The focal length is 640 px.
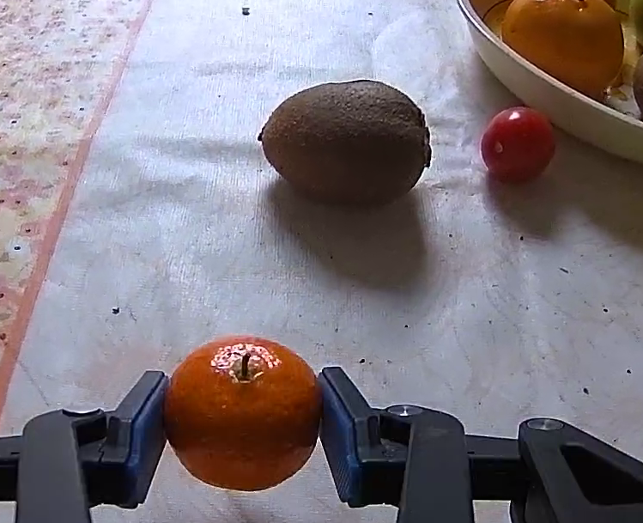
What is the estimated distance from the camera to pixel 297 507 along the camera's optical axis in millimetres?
170

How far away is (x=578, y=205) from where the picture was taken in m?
0.26

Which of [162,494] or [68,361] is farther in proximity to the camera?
[68,361]

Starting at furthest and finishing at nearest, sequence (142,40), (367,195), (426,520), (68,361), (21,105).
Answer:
(142,40)
(21,105)
(367,195)
(68,361)
(426,520)

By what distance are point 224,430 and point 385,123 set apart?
0.14 metres

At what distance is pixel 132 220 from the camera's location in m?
0.23

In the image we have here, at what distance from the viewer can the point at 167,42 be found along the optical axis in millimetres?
315

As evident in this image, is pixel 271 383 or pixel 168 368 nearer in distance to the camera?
pixel 271 383

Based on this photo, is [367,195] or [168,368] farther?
[367,195]

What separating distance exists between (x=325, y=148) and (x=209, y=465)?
13.0 centimetres

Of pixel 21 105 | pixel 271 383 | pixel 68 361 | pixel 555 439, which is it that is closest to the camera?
pixel 555 439

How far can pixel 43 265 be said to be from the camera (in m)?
0.21

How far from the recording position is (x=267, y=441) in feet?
0.42

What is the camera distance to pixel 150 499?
165 millimetres

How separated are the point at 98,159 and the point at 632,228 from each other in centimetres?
22.9

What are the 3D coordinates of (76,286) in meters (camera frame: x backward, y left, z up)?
(-0.212, 0.085, -0.009)

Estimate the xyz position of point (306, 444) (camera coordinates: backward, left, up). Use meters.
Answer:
(-0.132, 0.003, -0.039)

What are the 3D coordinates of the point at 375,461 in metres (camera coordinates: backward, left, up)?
(-0.103, -0.009, -0.033)

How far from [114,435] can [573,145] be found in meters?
0.25

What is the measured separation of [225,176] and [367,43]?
0.13 metres

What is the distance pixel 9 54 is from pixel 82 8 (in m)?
0.06

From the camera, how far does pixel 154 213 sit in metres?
0.24

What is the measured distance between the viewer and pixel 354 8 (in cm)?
35.3
